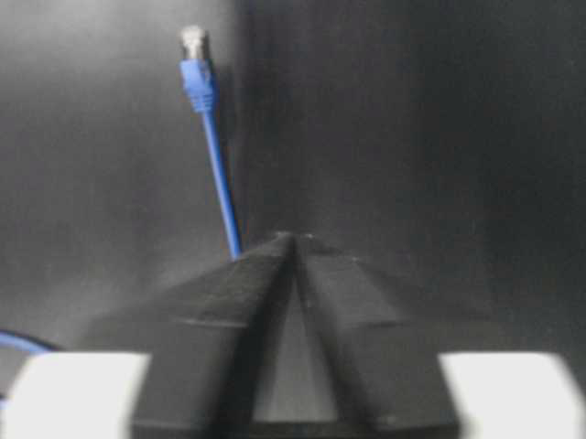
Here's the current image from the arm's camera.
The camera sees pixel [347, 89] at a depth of 29.6 centimetres.
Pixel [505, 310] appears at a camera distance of 29.7 centimetres.
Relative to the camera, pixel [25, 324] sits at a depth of 30.0 centimetres.
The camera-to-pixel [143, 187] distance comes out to 29.9 centimetres.
